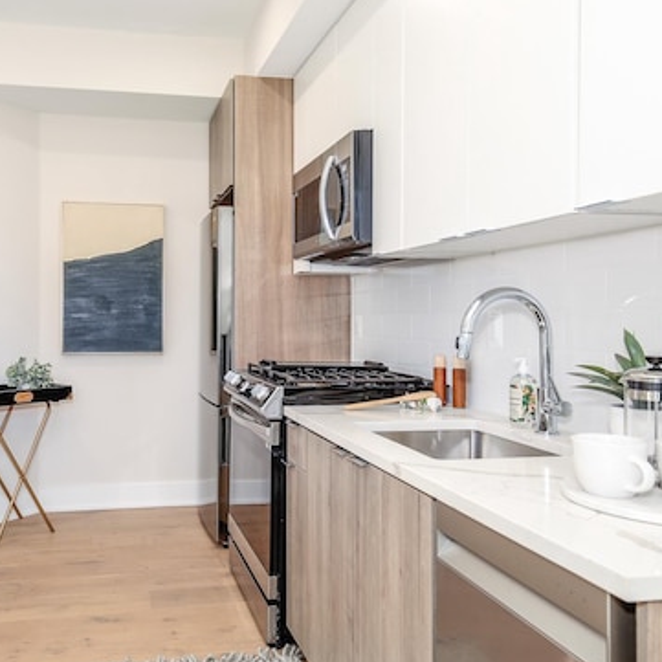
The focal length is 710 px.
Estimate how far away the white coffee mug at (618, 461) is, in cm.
110.2
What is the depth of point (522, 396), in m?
1.925
